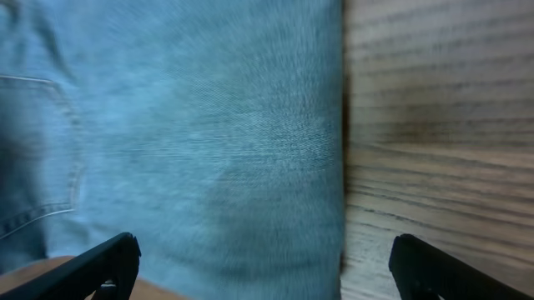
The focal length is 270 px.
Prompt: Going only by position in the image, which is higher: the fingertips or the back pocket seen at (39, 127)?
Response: the back pocket seen at (39, 127)

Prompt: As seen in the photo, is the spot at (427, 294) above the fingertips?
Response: no

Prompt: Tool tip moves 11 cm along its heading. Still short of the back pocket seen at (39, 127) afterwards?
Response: yes

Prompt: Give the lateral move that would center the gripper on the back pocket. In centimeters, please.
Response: 21.6 cm left

